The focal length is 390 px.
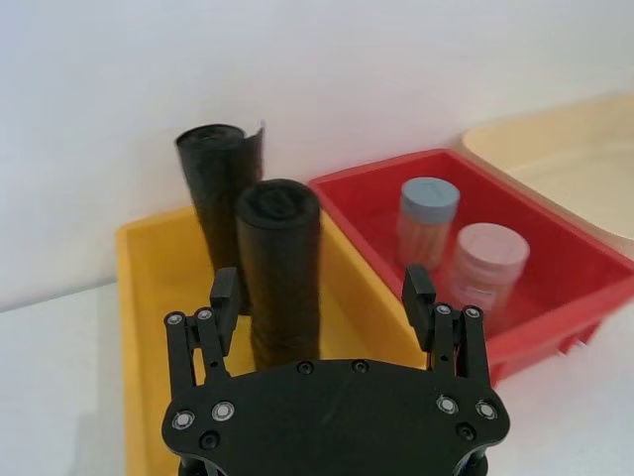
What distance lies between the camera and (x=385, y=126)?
42.5 cm

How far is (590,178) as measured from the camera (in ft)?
1.682

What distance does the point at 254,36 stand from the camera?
1.072 feet

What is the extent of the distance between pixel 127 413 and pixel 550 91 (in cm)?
56.4

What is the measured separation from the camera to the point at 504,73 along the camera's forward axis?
1.470ft

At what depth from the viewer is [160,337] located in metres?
0.333

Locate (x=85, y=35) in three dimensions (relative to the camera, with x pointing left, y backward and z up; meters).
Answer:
(0.170, -0.283, 0.152)

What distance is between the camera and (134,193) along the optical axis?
14.22 inches

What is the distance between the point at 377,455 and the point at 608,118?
0.650 metres

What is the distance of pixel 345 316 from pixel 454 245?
0.500 ft

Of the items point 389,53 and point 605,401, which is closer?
point 605,401

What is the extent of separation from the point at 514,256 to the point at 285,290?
175 mm

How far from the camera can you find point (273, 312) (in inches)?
8.80

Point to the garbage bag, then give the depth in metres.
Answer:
(280, 268), 0.200 metres

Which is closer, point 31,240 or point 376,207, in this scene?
point 31,240

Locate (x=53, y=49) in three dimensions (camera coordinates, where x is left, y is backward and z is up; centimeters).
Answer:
(19.1, -28.1, 14.1)

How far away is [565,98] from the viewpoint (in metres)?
0.507

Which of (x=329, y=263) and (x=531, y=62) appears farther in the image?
(x=531, y=62)
